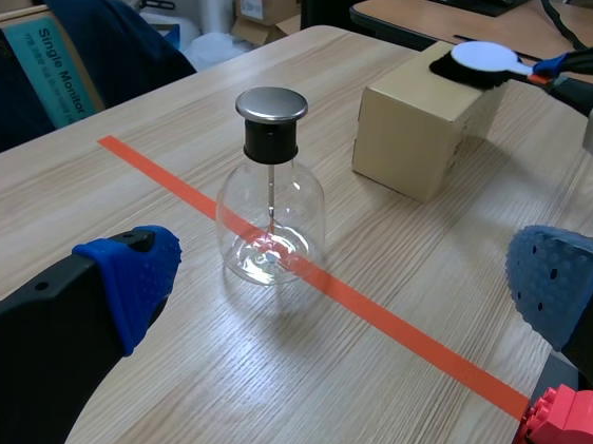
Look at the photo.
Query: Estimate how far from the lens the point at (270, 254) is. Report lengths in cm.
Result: 34.0
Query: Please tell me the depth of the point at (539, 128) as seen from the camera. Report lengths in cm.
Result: 55.8
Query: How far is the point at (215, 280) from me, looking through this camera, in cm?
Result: 36.8
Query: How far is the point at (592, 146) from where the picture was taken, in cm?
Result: 34.3
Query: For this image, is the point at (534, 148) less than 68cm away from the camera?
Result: Yes
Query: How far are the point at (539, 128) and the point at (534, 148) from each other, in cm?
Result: 5.8
